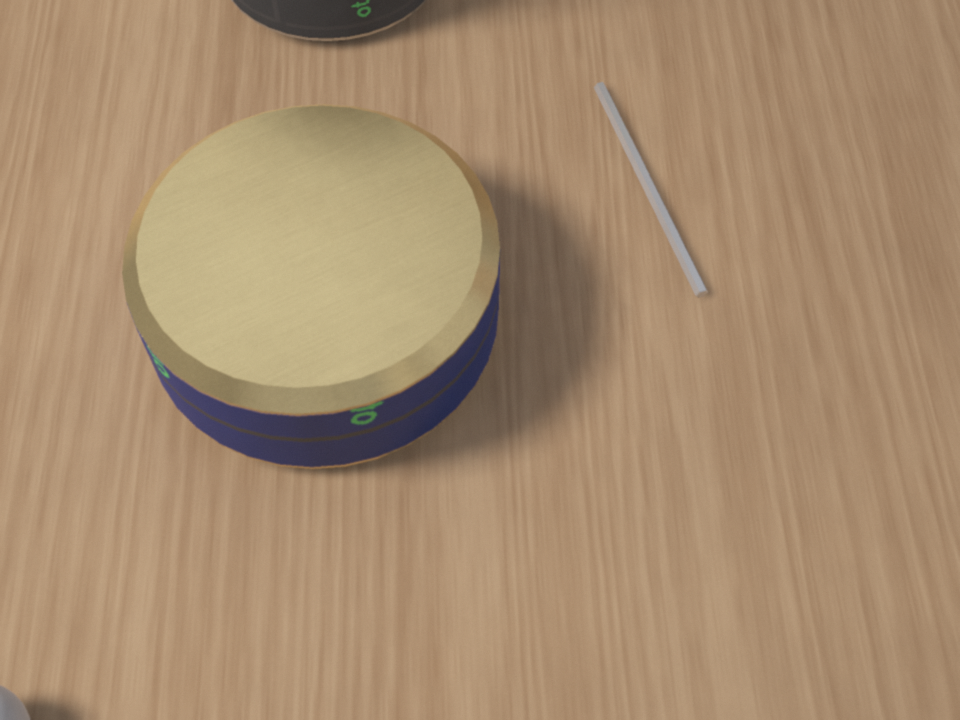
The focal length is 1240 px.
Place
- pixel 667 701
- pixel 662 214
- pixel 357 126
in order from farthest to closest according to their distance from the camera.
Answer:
pixel 662 214, pixel 357 126, pixel 667 701

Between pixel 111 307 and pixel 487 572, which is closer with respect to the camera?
pixel 487 572

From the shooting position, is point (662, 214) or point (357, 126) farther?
point (662, 214)

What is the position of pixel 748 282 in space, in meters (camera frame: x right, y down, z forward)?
(0.068, -0.020, 0.312)

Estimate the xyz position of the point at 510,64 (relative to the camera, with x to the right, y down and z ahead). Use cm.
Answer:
(0.9, -8.3, 34.9)

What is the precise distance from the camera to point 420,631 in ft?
0.876

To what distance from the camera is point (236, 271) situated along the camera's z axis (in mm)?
272

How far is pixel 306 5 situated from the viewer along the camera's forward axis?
33.7 centimetres

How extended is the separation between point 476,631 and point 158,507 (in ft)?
0.256

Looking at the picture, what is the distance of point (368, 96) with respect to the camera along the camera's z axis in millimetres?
343

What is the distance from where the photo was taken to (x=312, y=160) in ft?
0.943

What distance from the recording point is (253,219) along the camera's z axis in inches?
10.97

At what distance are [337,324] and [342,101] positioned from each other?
101 millimetres

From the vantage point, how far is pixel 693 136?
0.336 meters

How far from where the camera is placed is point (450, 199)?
28.2 cm

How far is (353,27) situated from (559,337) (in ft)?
0.364

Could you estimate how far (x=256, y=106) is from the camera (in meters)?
0.342

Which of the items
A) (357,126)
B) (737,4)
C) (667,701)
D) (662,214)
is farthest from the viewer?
(737,4)

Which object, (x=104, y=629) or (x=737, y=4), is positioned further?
(x=737, y=4)

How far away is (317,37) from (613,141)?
0.088 metres

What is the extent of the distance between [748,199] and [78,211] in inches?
6.91

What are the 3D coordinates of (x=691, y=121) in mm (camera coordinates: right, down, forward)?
(58, -65, 339)
